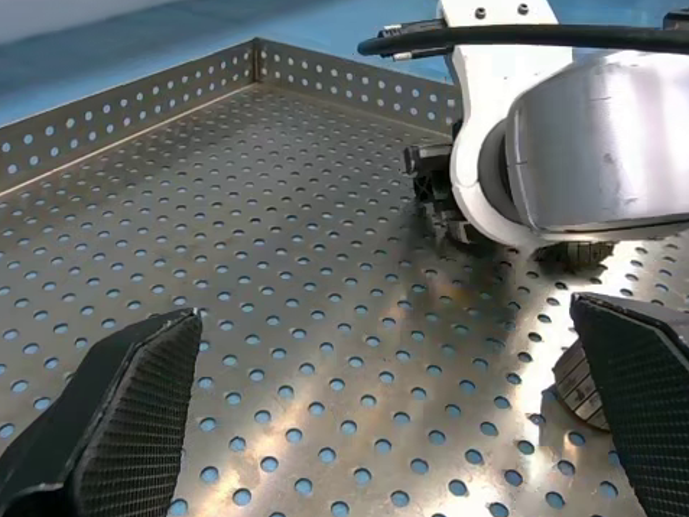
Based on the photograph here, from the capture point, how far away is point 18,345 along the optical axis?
0.235 meters

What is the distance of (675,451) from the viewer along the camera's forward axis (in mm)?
76

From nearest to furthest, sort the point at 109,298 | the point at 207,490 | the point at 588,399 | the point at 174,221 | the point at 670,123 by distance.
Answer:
the point at 670,123, the point at 207,490, the point at 588,399, the point at 109,298, the point at 174,221

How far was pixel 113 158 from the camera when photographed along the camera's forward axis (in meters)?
0.368

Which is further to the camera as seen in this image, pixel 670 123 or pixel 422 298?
pixel 422 298

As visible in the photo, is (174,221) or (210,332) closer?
(210,332)

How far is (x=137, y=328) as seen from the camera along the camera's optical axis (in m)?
0.089

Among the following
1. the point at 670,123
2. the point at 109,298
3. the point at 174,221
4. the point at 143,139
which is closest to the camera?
the point at 670,123

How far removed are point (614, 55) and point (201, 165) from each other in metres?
0.266

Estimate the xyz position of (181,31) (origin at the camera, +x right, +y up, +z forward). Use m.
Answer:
(-0.176, 0.245, 0.600)

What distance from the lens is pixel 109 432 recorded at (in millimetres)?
68

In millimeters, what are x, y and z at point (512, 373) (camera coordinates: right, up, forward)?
(69, -48, 240)

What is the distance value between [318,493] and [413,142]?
0.915ft

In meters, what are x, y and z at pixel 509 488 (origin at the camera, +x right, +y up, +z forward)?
(0.056, -0.079, 0.198)

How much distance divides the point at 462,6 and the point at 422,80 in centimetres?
17.9

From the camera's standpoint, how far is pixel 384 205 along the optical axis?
1.106 ft

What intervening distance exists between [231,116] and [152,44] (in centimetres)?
20.1

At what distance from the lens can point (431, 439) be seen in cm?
21.3

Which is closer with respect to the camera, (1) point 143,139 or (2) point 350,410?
(2) point 350,410

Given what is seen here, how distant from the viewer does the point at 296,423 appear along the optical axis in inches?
8.37

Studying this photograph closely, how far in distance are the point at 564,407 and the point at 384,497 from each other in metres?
0.083

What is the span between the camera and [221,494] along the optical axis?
0.189 m

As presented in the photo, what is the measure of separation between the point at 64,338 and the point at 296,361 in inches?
3.93
